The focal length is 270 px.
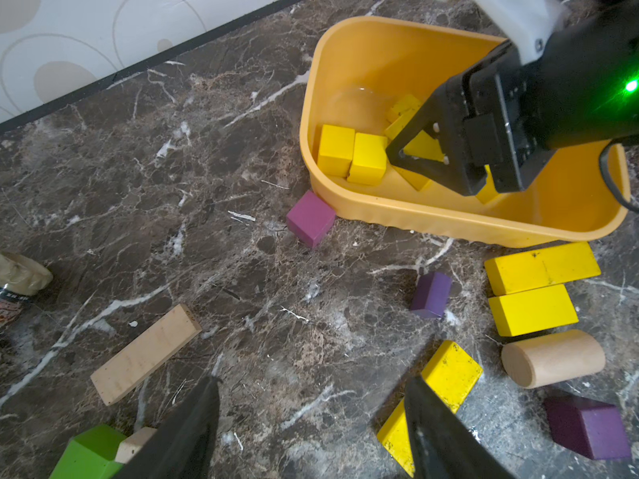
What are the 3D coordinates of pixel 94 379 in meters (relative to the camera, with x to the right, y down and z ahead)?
(-0.161, 0.094, 0.188)

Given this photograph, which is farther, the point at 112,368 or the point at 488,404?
the point at 488,404

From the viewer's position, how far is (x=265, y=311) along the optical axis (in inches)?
8.78

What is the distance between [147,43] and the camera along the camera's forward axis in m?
0.30

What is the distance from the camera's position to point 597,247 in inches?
10.32

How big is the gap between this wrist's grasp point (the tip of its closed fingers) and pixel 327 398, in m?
0.13

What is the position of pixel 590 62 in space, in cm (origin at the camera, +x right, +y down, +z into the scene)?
(12.3, -7.5, 12.5)

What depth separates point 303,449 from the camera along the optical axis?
0.20 meters

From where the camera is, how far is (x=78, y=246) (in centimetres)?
22.5

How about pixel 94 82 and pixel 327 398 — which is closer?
pixel 327 398

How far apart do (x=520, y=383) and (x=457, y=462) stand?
19.7cm

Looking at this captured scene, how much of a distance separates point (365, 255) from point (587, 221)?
171 mm

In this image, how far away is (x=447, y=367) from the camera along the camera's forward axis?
208 millimetres

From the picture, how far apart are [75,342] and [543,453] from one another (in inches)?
14.62

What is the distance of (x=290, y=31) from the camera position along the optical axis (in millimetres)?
307

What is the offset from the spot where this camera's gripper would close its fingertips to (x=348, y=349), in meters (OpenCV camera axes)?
(0.026, 0.034, 0.125)

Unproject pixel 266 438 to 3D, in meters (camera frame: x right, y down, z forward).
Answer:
(-0.039, 0.138, 0.199)

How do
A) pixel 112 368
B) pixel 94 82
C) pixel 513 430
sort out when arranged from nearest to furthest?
pixel 112 368, pixel 513 430, pixel 94 82

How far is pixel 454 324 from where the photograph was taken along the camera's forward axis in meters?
0.23

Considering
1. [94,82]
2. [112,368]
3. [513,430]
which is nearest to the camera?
[112,368]

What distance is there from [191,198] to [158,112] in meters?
0.10

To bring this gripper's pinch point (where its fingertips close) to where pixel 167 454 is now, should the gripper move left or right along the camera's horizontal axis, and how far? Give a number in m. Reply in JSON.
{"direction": "left", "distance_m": 0.033}

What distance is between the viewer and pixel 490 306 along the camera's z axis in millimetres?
239

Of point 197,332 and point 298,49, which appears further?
point 298,49

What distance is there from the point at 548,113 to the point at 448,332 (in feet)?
0.53

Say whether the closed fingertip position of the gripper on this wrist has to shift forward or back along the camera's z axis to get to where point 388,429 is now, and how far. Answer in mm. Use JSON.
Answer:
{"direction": "forward", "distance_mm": 100}

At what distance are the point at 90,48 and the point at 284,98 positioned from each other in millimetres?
210
